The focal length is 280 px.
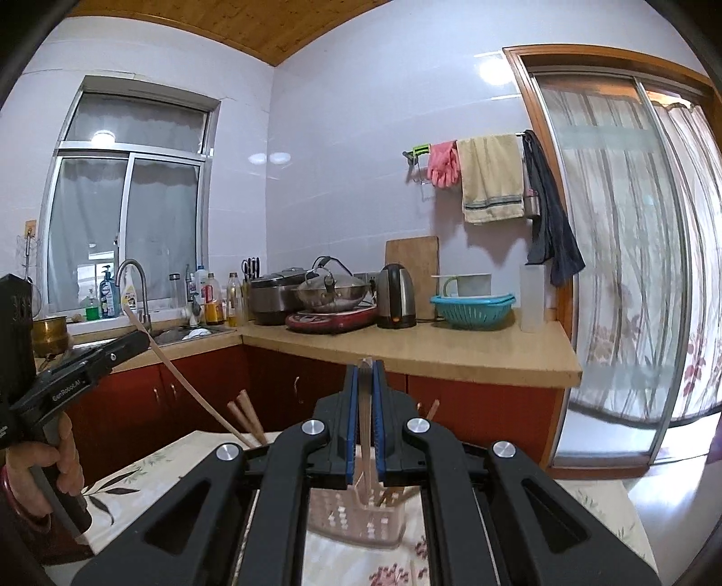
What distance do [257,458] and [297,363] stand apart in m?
0.839

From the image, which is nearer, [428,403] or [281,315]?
[428,403]

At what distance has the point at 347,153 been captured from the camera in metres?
1.353

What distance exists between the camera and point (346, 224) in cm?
140.3

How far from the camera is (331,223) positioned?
1.459 metres

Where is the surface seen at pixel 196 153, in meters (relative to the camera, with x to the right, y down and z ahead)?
(-1.182, -1.064, 1.469)

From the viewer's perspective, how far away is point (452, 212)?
1.091 metres

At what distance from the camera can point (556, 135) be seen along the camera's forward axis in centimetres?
90.4

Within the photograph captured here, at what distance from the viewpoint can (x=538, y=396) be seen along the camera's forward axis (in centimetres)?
47.6

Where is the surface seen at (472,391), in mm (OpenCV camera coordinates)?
(241, 194, 562)

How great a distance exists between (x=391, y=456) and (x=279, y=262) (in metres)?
1.781

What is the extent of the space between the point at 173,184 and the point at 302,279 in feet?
4.013

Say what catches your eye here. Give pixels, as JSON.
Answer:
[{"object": "floral tablecloth", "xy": [135, 473]}]

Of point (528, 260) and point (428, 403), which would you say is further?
point (528, 260)

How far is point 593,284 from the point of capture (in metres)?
0.912

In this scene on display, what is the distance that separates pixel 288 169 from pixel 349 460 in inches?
74.30

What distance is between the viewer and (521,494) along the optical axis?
0.156 feet

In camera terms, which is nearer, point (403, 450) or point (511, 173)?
point (403, 450)
